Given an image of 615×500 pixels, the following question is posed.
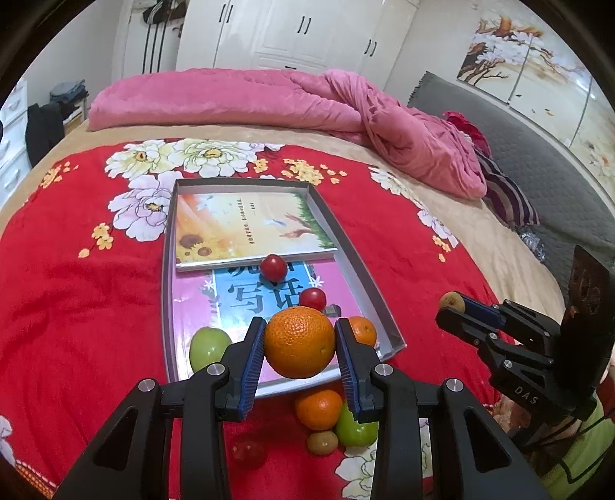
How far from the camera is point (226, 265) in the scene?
0.846ft

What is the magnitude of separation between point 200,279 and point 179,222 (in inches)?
3.57

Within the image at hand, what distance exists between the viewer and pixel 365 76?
6.902 feet

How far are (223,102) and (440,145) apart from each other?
66.0 centimetres

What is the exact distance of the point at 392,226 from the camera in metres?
0.406

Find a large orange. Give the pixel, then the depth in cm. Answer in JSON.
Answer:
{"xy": [300, 342], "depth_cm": 10.3}

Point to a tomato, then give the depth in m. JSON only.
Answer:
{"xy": [248, 452], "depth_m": 0.137}

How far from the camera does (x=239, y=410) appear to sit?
0.063 m

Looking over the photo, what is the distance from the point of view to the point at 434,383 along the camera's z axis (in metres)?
0.229

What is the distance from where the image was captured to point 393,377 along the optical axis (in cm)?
7.1

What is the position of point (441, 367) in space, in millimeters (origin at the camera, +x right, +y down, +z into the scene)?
(178, 134, 245)

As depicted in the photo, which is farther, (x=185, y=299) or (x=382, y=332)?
(x=382, y=332)

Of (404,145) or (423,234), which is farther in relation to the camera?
(404,145)

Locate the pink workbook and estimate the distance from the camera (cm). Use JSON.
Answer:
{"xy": [192, 304], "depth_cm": 22.0}

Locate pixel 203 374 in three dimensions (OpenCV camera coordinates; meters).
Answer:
(-0.035, 0.039, 0.072)

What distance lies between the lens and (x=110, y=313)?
18.5 cm

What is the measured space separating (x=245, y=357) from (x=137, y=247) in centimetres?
23.4

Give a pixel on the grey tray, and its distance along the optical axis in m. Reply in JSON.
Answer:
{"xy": [384, 308], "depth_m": 0.253}

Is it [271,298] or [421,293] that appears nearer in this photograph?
[271,298]

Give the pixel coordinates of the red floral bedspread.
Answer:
[77, 308]

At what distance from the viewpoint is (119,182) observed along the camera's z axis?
285 millimetres

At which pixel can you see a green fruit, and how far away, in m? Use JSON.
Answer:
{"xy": [356, 431], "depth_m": 0.162}

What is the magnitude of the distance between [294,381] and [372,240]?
25.2cm
